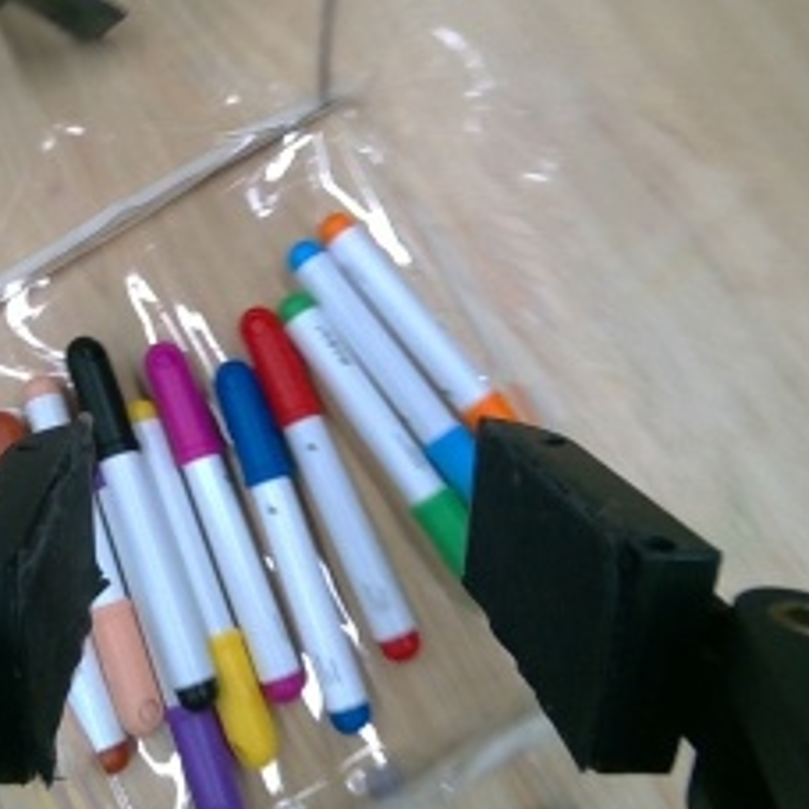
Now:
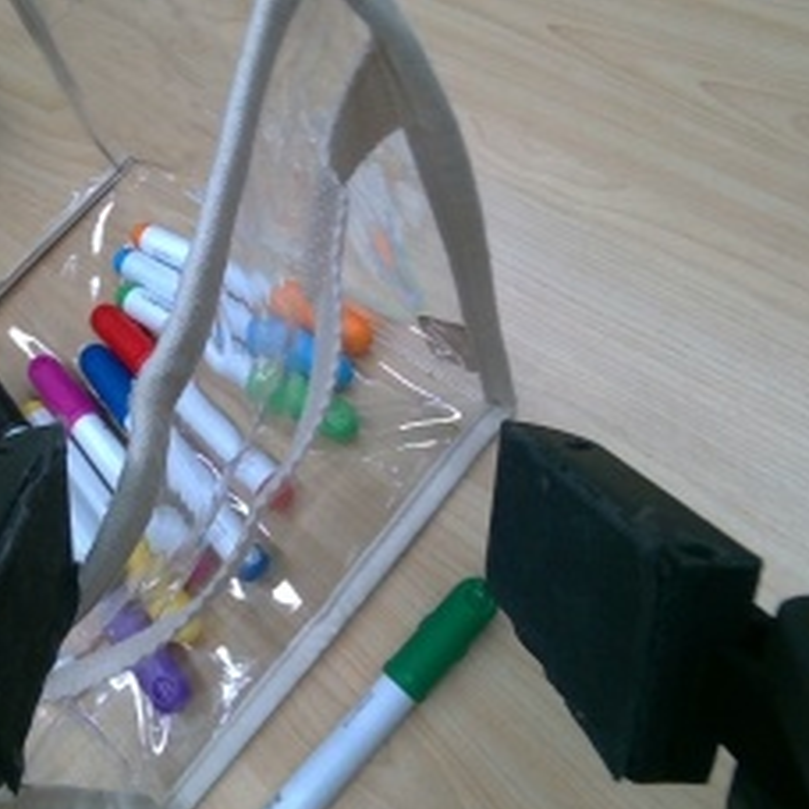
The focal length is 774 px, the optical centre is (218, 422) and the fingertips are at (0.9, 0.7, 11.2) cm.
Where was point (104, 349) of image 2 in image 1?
[249, 371]
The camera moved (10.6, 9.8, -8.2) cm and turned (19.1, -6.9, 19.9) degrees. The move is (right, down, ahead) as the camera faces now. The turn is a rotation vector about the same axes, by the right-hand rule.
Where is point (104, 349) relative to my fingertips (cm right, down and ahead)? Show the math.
Match in image 1: (249, 371)
Lens distortion: small
Corrected for the turn = (249, 371) rotated by (-19.1, 6.9, -19.9) degrees = (371, 605)
Parallax in x = 371 - 104 = 267 px
Pixels from centre = 371 - 218 = 153 px
Depth = (focal length × move right - pixels from centre × move ahead) / parallax = (774 × 10.6 - 153 × (-8.2)) / 267 = (8204.4 - (-1254.6)) / 267 = 9459 / 267 = 35.4 cm
Right of the camera = (x - centre x) × depth / focal length = (104 - 218) × 35.4 / 774 = -5.2 cm
Down from the camera = (y - centre y) × depth / focal length = (349 - 422) × 35.4 / 774 = -3.3 cm
Offset = (right, down, depth) - fingertips = (-5.2, -3.3, 35.4) - (0.9, 0.7, 11.2) = (-6.1, -4.0, 24.2) cm
Is that point where the fingertips would close? no
